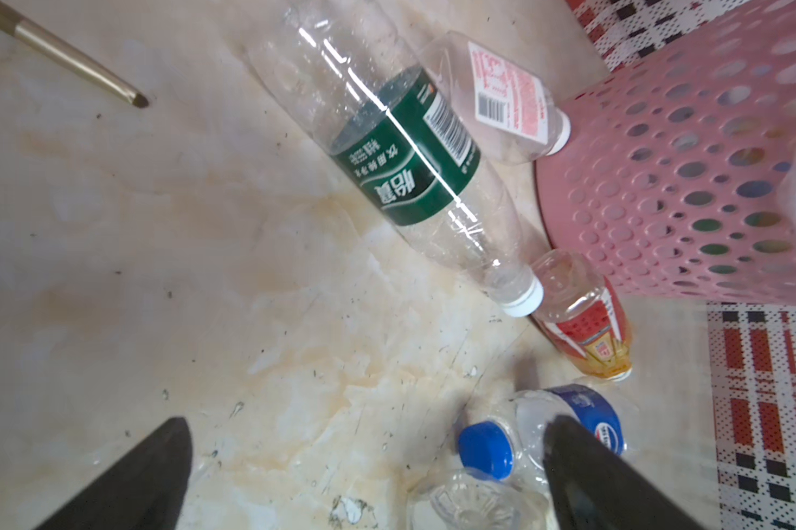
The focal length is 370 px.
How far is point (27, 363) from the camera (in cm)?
12.6
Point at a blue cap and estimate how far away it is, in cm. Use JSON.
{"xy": [486, 454], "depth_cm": 21.9}
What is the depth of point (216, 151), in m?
0.17
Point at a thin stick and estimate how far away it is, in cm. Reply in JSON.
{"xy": [12, 20], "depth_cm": 13.2}
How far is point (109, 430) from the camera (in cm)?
13.6
